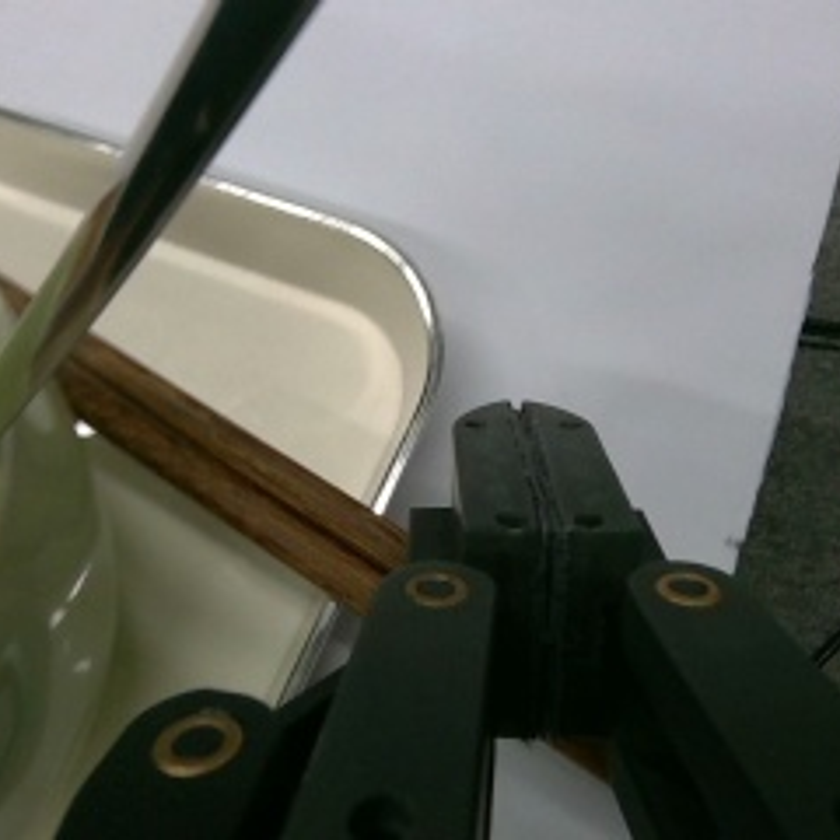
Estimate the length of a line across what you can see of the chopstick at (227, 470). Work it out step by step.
Physical span ≈ 1.4 cm
Edge pixels: (204, 504), (252, 435)
Span in the image = √((252 - 204)² + (504 - 435)²) = 84 px
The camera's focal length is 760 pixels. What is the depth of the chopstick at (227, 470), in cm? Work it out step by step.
Depth = focal length · physical span / span in the image = 760 · 1.4 / 84 = 12.7 cm
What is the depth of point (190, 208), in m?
0.150
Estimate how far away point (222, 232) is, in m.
0.150
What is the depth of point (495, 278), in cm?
15.2
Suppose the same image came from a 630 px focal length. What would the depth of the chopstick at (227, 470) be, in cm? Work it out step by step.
Depth = focal length · physical span / span in the image = 630 · 1.4 / 84 = 10.5 cm
